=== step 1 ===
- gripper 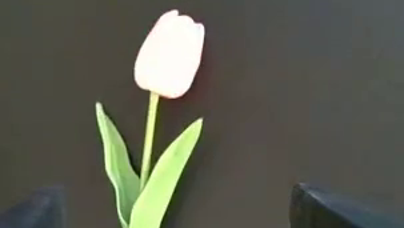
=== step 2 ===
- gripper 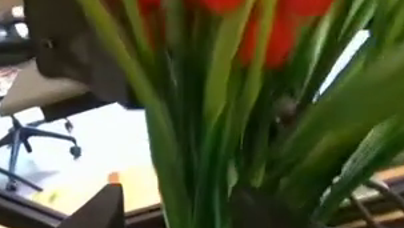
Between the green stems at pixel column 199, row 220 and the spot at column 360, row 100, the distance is 5.1cm.
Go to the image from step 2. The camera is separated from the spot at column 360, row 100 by 10.6cm.
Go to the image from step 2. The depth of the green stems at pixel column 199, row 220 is 11.9cm.
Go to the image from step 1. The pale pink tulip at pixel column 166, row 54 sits 23.5cm from the camera.
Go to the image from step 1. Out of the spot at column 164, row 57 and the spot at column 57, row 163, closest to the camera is the spot at column 164, row 57.
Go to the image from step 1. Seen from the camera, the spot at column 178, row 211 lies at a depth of 24.6cm.
